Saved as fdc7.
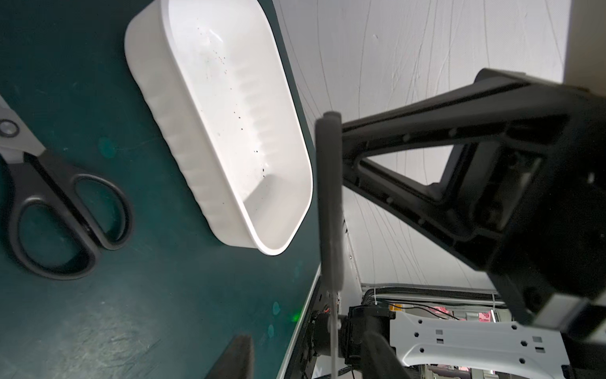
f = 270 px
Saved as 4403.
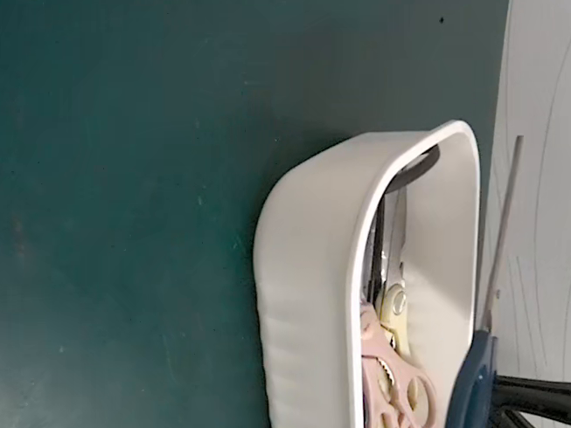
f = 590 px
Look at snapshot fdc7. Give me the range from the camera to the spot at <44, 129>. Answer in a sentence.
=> The depth of the spot at <44, 129> is 6.7 inches.
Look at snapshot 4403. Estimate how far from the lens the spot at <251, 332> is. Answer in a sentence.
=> Seen from the camera, the spot at <251, 332> lies at a depth of 11.5 inches.
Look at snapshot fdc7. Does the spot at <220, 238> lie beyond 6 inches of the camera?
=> Yep.
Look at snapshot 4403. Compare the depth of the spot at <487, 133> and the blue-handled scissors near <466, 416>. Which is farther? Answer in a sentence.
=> When the spot at <487, 133> and the blue-handled scissors near <466, 416> are compared by camera distance, the farther is the spot at <487, 133>.
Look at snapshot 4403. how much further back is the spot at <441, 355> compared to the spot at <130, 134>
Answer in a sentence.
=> Along the optical axis, the spot at <441, 355> lies beyond the spot at <130, 134> by 6.8 inches.
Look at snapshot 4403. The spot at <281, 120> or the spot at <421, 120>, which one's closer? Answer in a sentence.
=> Between the spot at <281, 120> and the spot at <421, 120>, the nearer to the camera turns out to be the spot at <281, 120>.
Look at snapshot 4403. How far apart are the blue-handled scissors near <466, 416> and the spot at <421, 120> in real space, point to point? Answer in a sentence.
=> As the crow flies, the blue-handled scissors near <466, 416> to the spot at <421, 120> is 8.9 inches.
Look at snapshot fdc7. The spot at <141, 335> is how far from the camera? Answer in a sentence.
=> The camera sees the spot at <141, 335> at a depth of 8.2 inches.
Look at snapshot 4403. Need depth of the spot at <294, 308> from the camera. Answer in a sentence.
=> The spot at <294, 308> lies at roughly 10.5 inches from the camera.
